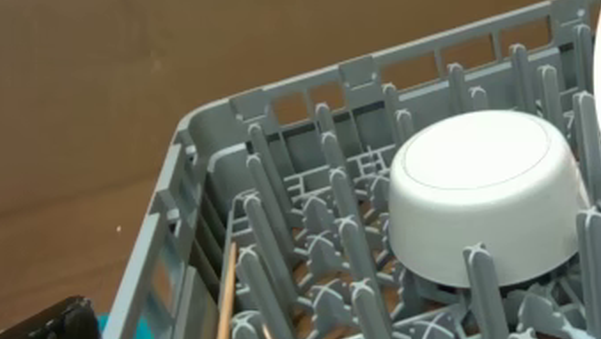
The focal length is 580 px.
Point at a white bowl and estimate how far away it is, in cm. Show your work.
Position in the image: (486, 181)
Edge pixels: (390, 198), (587, 198)
Size in the image = 587 - 390 = 197 px
True size ≈ 10.2 cm
Distance = focal length · true size / size in the image = 580 · 10.2 / 197 = 30.0 cm
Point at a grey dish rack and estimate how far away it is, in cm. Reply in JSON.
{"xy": [273, 189], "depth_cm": 45.9}
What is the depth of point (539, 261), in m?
0.28
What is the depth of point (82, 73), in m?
0.58
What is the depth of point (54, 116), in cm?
59.2
